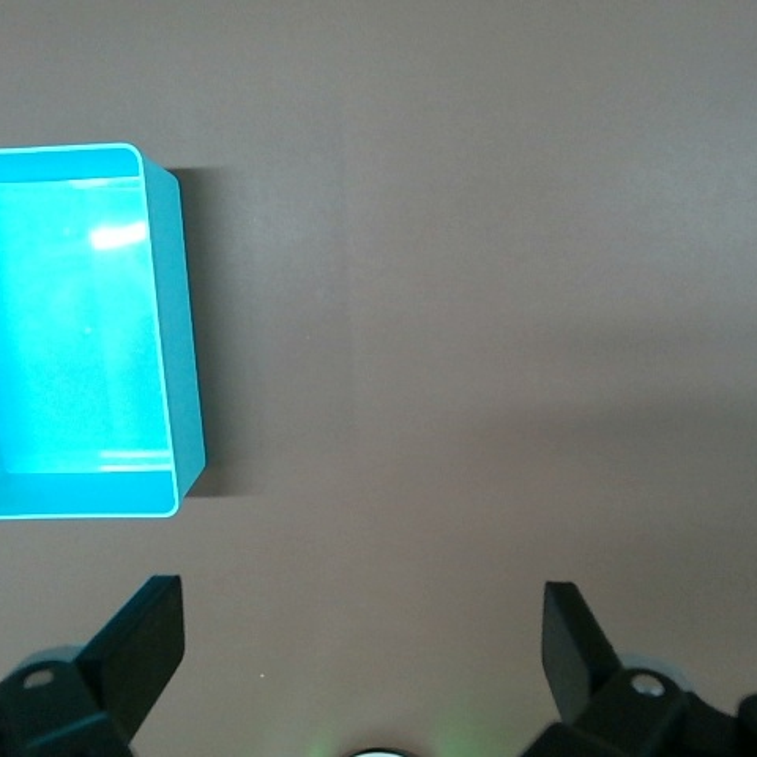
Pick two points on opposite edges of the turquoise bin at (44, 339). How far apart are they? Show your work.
Actual span ≈ 32.5 cm
Opposite edges: (37, 148), (53, 517)
Apparent span = sqrt((53 - 37)^2 + (517 - 148)^2) = 369 px
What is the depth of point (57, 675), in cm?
10.9
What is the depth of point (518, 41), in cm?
55.6
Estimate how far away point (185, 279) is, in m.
0.598
